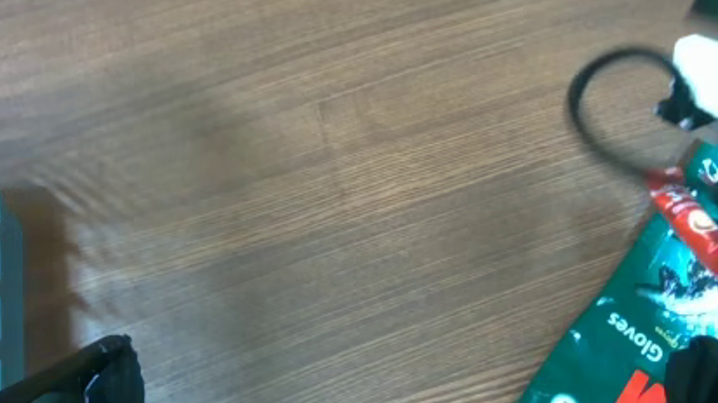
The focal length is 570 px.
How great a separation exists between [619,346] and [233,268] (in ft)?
0.83

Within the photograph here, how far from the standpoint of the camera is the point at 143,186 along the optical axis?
0.42 metres

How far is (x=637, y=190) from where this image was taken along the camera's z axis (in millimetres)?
386

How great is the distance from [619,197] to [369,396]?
218mm

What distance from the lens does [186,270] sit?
394 millimetres

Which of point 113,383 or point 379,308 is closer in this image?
point 113,383

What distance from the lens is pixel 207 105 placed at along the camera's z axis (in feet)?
1.46

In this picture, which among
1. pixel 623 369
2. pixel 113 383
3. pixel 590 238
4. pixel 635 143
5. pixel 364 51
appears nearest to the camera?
pixel 113 383

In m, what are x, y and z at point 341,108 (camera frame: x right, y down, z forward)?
(-0.012, -0.072, 0.433)

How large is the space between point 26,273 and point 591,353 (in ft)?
1.22

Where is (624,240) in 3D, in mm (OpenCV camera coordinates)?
(182, 27, 373)

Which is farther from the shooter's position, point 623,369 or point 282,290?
point 282,290

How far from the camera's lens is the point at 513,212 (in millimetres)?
388

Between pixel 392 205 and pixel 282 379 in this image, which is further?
pixel 392 205

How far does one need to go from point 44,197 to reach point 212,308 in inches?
6.11

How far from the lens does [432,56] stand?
17.54 inches

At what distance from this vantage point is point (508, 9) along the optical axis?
1.506 feet

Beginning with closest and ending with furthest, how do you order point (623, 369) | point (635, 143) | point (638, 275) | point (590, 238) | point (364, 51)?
point (623, 369)
point (638, 275)
point (590, 238)
point (635, 143)
point (364, 51)

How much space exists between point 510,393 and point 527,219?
0.377ft

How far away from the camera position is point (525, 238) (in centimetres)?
38.0

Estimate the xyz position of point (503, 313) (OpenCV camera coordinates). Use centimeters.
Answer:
(9.4, 7.2, 36.2)

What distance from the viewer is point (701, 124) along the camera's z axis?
10.33 inches

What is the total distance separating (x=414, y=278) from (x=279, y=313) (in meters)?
0.09
